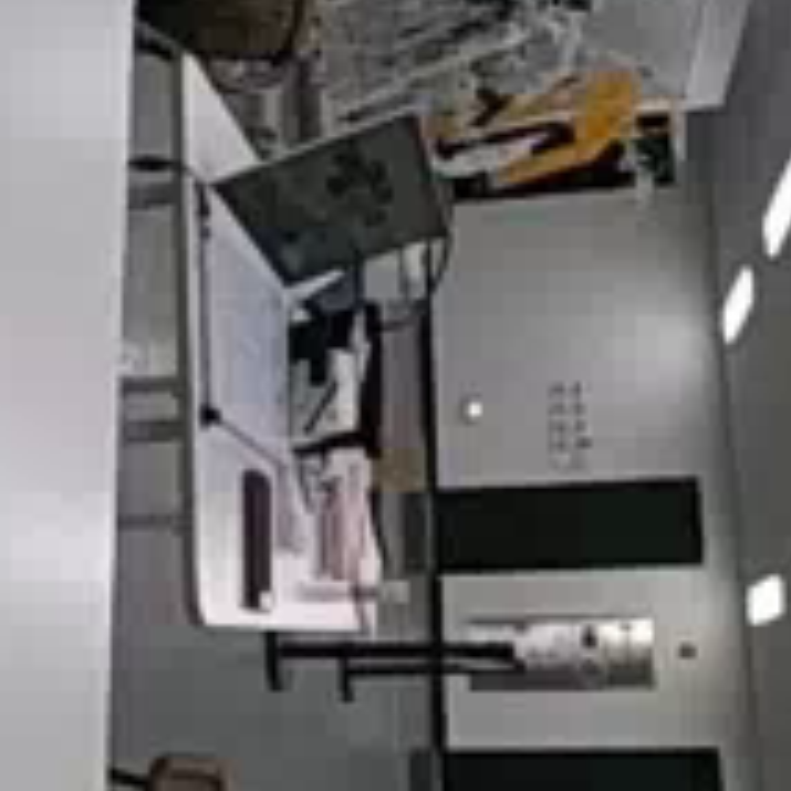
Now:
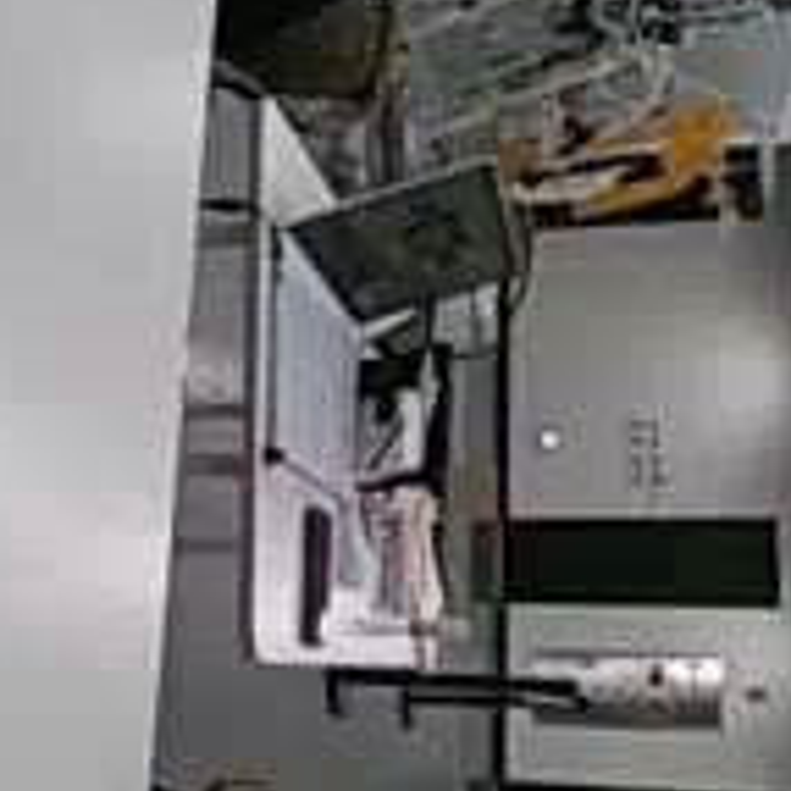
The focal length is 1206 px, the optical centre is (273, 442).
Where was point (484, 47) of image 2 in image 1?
[396, 17]
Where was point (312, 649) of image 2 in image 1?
[256, 615]
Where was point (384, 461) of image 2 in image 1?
[319, 423]
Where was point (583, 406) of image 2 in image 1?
[506, 375]
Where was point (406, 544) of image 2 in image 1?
[344, 508]
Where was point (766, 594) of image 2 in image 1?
[690, 553]
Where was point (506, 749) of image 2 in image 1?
[445, 717]
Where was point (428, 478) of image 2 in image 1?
[364, 438]
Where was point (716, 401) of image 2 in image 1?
[634, 364]
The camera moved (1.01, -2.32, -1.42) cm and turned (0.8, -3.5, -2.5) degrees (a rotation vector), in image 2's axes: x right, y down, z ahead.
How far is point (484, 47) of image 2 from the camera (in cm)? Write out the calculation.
In image 1: (396, 17)
Lens distortion: small
Corrected for the turn = (396, 17) rotated by (-0.8, 3.5, 2.5) degrees = (488, 40)
Shift in y = 40 − 47 = -7 px, too small to triangulate
Depth by eye ≈ 508.3 cm
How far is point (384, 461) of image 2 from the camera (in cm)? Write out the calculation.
In image 1: (319, 423)
Lens distortion: small
Corrected for the turn = (319, 423) rotated by (-0.8, 3.5, 2.5) degrees = (393, 443)
Shift in y = 443 − 461 = -18 px
Pixels from centre = 443 − 442 = 1 px
Depth = (focal length × move down − pixels from centre × move ahead) ÷ shift = (1206 × (-2.32) − 1 × (-1.42)) ÷ (-18) = (-2797.92 − (-1.42)) ÷ (-18) = -2796.5 ÷ (-18) = 155.4 cm
